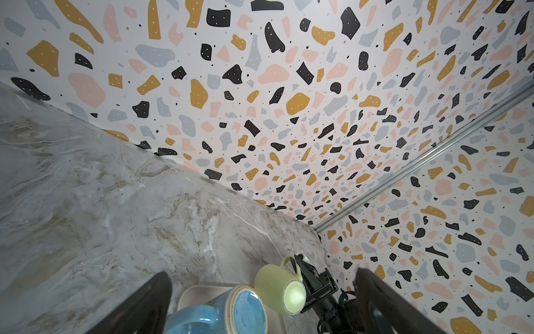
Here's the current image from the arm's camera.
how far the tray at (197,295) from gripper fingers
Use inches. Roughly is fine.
13 in

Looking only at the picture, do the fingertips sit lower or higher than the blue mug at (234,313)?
higher

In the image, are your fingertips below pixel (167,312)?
no

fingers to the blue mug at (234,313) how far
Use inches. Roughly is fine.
8 in

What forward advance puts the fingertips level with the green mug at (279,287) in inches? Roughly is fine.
7 in

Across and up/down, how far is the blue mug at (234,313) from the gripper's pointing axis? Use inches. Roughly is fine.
left: 1 in, then down: 7 in

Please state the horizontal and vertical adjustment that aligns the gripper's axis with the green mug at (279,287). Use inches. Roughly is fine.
right: 1 in, then down: 10 in

